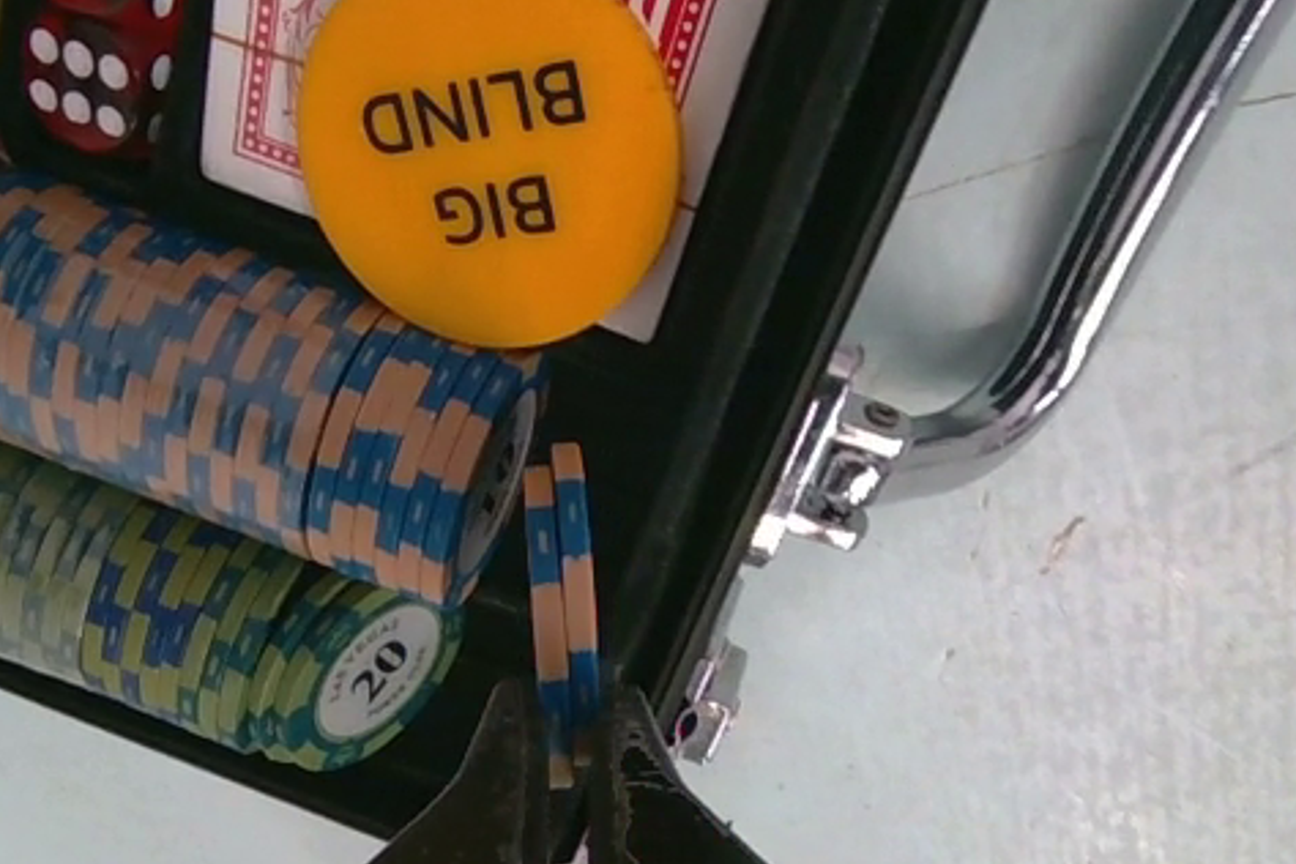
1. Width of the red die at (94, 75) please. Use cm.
around 1.9 cm
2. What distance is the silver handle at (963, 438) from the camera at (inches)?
around 6.5 in
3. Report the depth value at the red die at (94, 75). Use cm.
around 15.3 cm
